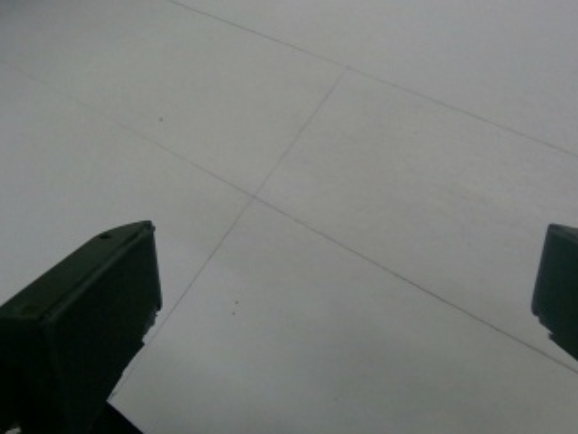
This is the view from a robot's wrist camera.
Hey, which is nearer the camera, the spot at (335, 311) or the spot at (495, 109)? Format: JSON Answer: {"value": "spot at (335, 311)"}
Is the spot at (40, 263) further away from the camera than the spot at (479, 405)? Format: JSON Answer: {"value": true}
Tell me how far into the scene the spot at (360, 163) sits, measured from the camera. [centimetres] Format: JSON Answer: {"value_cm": 19.5}
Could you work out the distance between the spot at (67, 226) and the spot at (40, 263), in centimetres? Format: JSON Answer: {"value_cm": 2.1}
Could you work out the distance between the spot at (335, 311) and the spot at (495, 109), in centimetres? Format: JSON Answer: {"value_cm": 13.1}
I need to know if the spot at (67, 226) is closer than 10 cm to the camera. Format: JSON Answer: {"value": false}
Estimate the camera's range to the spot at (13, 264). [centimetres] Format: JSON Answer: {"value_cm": 20.3}
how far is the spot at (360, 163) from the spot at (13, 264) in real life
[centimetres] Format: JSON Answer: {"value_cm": 18.2}
